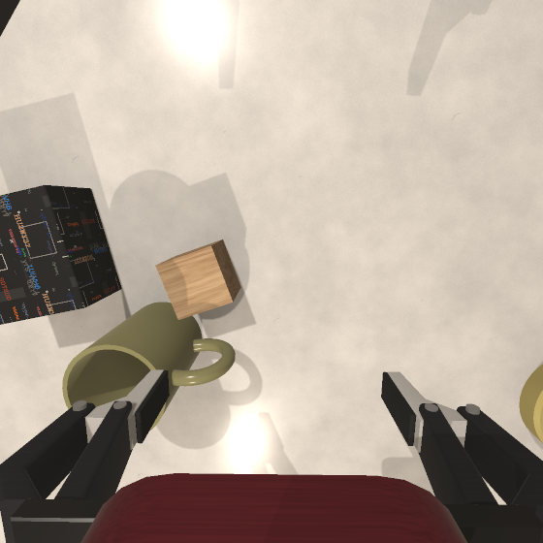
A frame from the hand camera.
nearer item, the spot at pixel (14, 66) vs the mug at (150, 345): The mug at (150, 345).
the mug at (150, 345) ↔ the box at (52, 253) distance: 9.3 cm.
3D distance between the spot at pixel (226, 300) and the block at (200, 279): 2.3 cm.
the box at (52, 253) depth: 22.4 cm.
the spot at pixel (335, 39) / the spot at pixel (505, 180) distance: 16.5 cm.
the spot at pixel (250, 214) to the spot at pixel (14, 66) straight line: 21.1 cm.
the block at (200, 279) depth value: 23.5 cm.
the spot at pixel (259, 245) range from camera: 27.1 cm.
